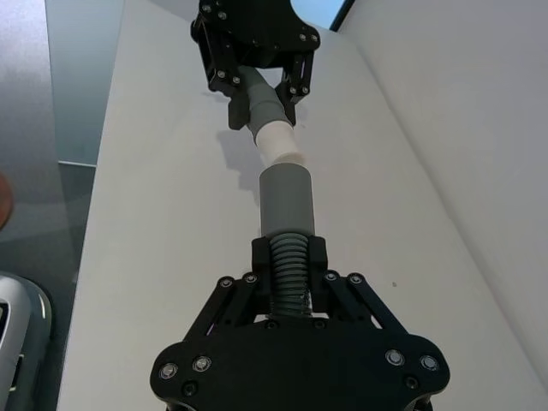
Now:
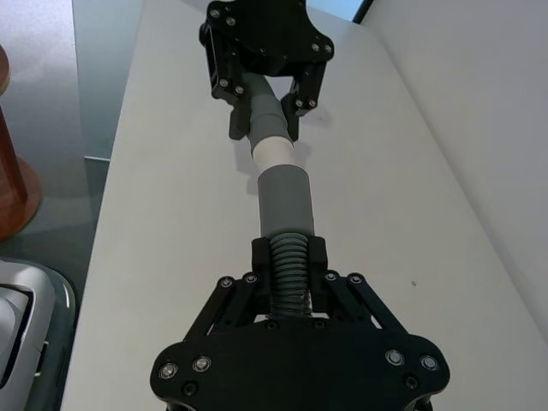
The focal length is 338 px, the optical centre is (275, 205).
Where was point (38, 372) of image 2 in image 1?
[13, 387]
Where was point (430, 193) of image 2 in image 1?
[407, 197]
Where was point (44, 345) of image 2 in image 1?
[20, 358]
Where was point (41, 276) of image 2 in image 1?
[16, 287]
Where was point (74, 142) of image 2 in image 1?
[48, 146]
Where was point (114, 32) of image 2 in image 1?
[90, 34]
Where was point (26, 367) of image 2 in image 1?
[2, 381]
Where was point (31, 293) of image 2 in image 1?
[5, 304]
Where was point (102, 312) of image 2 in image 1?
[90, 322]
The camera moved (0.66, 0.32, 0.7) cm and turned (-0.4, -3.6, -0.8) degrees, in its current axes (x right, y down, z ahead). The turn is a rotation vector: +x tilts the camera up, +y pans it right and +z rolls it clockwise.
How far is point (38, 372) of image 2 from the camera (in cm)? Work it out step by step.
Same point in image 1: (13, 387)
Lens distortion: small
Corrected for the turn = (13, 387) rotated by (0.4, 3.6, 0.8) degrees = (44, 373)
Shift in x = 44 - 38 = 6 px, too small to triangulate
Estimated depth ~ 50.6 cm
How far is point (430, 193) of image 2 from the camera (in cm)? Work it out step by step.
Same point in image 1: (407, 197)
Lens distortion: small
Corrected for the turn = (407, 197) rotated by (0.4, 3.6, 0.8) degrees = (432, 196)
Shift in y = 196 - 193 = 3 px, too small to triangulate
Estimated depth ~ 41.9 cm
